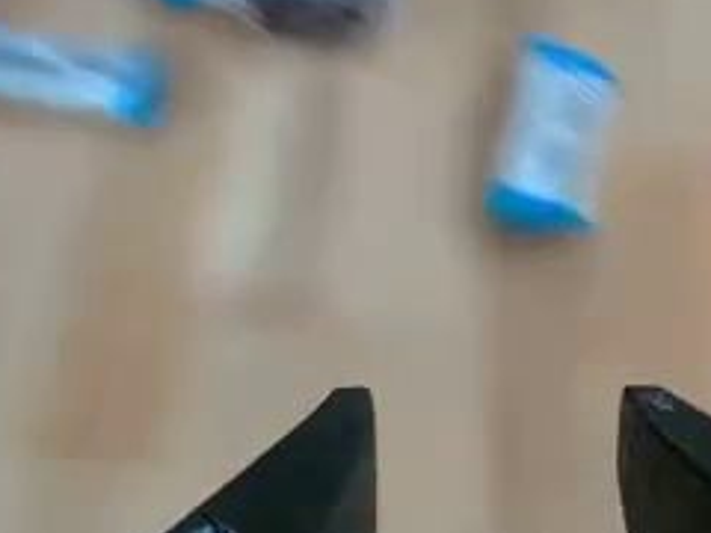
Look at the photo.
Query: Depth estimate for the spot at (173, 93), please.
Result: 36.8cm
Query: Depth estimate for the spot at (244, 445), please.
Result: 28.6cm
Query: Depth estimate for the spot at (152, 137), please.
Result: 35.5cm
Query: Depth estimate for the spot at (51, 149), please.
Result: 35.1cm
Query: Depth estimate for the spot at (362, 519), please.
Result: 8.6cm
